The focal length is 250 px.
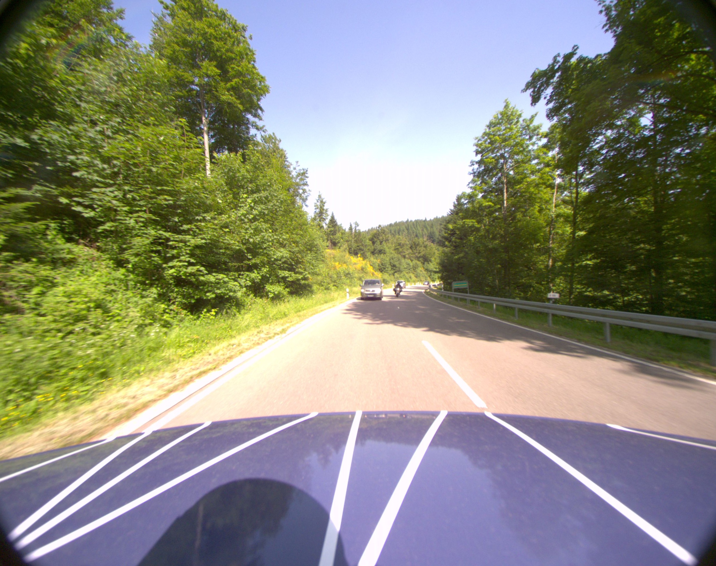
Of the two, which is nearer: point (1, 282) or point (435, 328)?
point (1, 282)

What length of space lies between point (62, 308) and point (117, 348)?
4.25ft

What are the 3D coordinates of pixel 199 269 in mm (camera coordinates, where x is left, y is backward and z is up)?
(5509, -8669, 575)

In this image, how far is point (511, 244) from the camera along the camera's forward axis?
2397cm

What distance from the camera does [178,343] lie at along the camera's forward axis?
6.99m

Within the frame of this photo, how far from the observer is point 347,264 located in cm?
5496

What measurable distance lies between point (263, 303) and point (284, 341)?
7210 millimetres

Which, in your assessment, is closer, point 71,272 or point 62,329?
point 62,329

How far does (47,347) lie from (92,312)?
1.54 metres

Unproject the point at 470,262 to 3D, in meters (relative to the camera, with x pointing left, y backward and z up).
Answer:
(-11.24, -25.39, 2.31)

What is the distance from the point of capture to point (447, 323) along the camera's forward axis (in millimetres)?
10075

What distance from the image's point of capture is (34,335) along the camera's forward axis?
5011 millimetres

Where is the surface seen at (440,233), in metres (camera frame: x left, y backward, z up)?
(-15.50, -48.20, 10.08)

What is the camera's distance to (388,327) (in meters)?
9.26

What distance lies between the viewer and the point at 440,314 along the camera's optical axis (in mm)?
12515

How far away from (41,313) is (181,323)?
11.7 ft

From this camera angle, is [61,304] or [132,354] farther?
[61,304]

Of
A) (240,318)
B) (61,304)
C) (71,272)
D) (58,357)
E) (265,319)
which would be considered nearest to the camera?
(58,357)

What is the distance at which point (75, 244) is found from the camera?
8.45 metres

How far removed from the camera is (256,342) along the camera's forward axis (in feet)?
23.2

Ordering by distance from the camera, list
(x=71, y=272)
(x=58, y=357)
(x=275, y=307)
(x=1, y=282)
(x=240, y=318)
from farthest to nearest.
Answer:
1. (x=275, y=307)
2. (x=240, y=318)
3. (x=71, y=272)
4. (x=1, y=282)
5. (x=58, y=357)

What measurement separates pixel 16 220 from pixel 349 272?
40.8 m

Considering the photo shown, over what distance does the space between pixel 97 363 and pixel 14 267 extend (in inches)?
146
